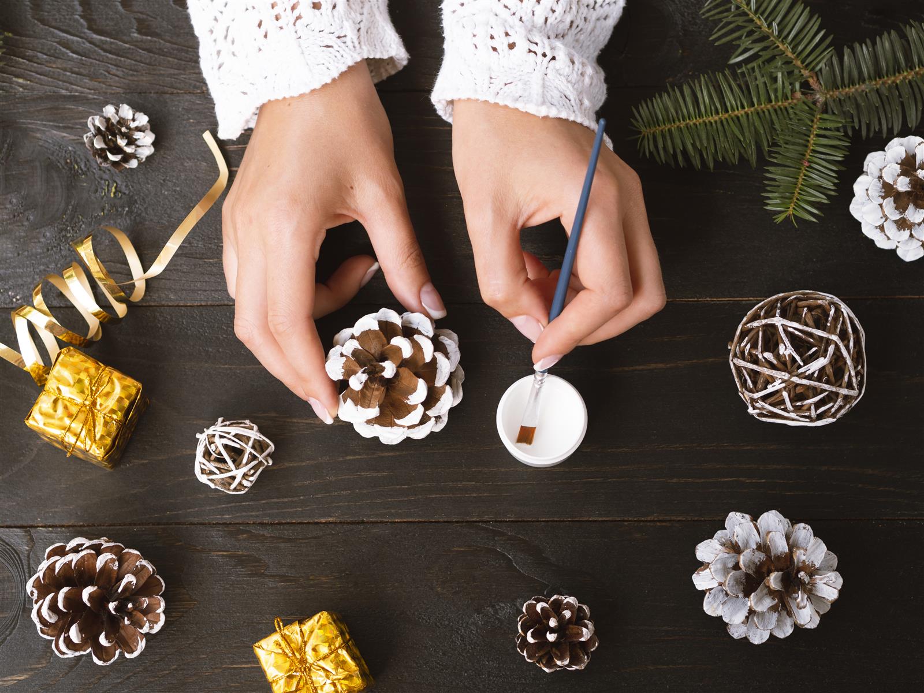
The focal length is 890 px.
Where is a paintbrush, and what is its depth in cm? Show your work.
Location: (561, 290)
Opposite edges: (522, 443), (603, 118)
Size in pixels = √((603 - 522)² + (443 - 118)²) = 335 px
Actual size ≈ 16.1 cm
Distance from the camera = focal length × actual size / size in pixels = 890 × 16.1 / 335 = 42.8 cm
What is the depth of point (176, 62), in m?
0.522
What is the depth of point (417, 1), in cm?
52.1
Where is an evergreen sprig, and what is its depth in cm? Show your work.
Location: (715, 118)
Opposite edges: (641, 138), (798, 95)
Size in pixels = √((798 - 641)² + (138 - 95)²) = 163 px
Actual size ≈ 8.8 cm
Distance from the camera = focal length × actual size / size in pixels = 890 × 8.8 / 163 = 48.0 cm
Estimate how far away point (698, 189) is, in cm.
50.4
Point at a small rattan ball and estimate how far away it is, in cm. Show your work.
Location: (799, 358)
Opposite edges: (759, 418), (840, 300)
Size in pixels = √((840 - 759)² + (418 - 300)²) = 143 px
Actual size ≈ 7.3 cm
Distance from the camera = focal length × actual size / size in pixels = 890 × 7.3 / 143 = 45.4 cm
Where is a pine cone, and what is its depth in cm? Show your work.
Location: (767, 577)
Opposite edges: (699, 569), (839, 588)
Size in pixels = √((839 - 699)² + (588 - 569)²) = 141 px
Actual size ≈ 7.3 cm
Distance from the camera = focal length × actual size / size in pixels = 890 × 7.3 / 141 = 46.1 cm
